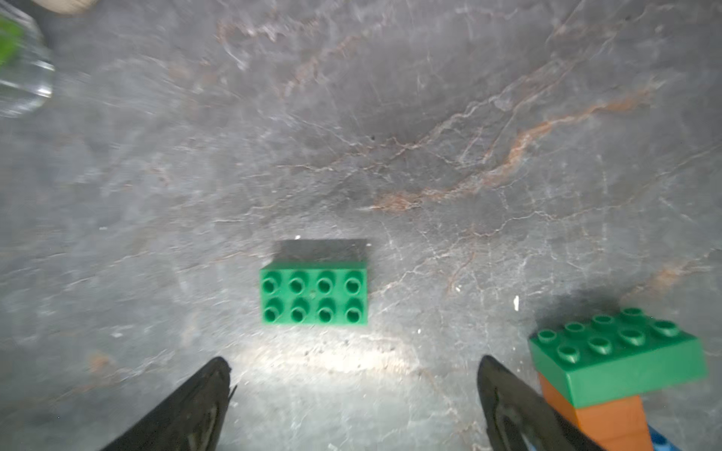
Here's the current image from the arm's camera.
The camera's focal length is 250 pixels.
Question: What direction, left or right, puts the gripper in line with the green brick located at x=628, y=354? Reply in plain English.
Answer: For alignment with the green brick located at x=628, y=354, the direction of travel is right.

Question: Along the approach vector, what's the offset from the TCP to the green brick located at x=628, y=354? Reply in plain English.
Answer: To be level with the green brick located at x=628, y=354, the gripper must still advance 25 millimeters.

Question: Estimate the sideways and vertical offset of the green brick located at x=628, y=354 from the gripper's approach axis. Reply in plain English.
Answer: The sideways and vertical offset from the gripper's axis to the green brick located at x=628, y=354 is 137 millimeters right and 23 millimeters down.

